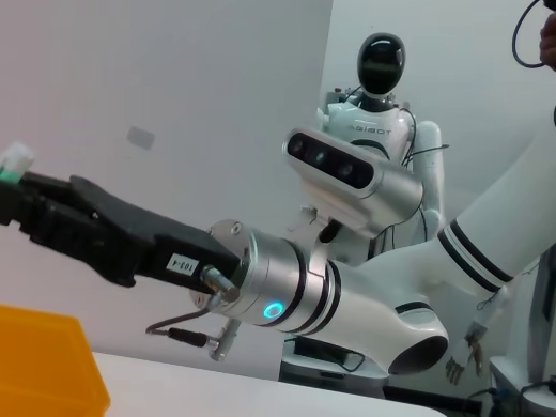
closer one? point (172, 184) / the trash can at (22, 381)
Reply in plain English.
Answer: the trash can at (22, 381)
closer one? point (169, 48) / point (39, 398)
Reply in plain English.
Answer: point (39, 398)
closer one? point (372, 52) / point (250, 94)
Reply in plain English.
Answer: point (250, 94)
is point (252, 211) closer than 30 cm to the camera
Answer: no
